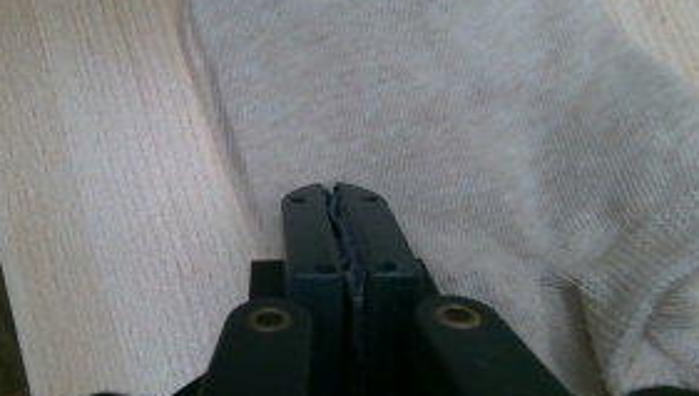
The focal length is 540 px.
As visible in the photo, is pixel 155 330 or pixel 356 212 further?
pixel 155 330

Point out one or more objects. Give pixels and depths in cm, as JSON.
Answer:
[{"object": "sock", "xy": [453, 80], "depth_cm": 12.1}]

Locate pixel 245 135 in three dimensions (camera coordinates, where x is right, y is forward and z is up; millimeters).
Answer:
(-23, 117, 14)

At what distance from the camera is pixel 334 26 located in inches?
4.79

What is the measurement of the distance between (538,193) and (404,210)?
0.03 m

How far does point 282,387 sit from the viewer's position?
0.05 metres

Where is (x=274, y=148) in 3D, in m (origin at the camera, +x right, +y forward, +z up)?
(-0.016, 0.117, 0.011)

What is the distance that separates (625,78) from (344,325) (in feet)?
0.30

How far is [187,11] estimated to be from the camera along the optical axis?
0.397ft

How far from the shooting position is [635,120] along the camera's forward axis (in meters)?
0.12

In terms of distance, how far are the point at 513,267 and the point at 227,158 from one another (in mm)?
64

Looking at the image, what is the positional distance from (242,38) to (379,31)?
1.21 inches

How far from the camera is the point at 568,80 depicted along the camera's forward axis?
0.398 ft

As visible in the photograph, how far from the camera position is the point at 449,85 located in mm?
120

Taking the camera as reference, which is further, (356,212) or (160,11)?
(160,11)

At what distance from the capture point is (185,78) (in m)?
0.12

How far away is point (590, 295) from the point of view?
11.5 centimetres
